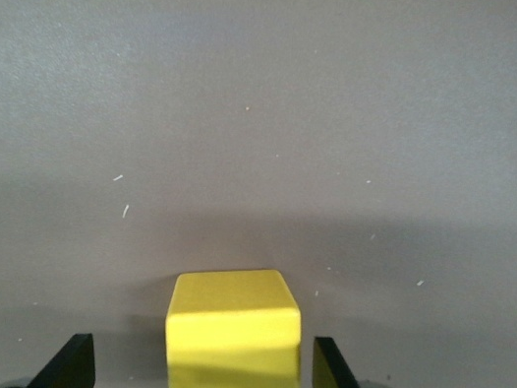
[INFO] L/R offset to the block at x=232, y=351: 1.1cm right
